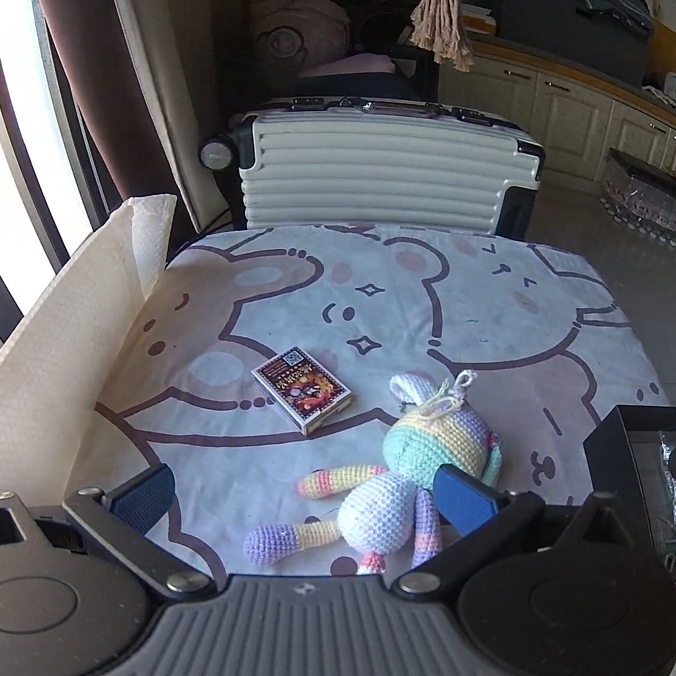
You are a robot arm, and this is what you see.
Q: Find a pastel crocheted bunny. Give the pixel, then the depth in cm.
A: (410, 476), 28.5 centimetres
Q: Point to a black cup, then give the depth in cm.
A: Not found
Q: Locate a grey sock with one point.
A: Not found
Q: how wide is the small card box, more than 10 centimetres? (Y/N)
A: N
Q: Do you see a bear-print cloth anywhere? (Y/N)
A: Y
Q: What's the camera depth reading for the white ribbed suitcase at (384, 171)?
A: 54.2 centimetres
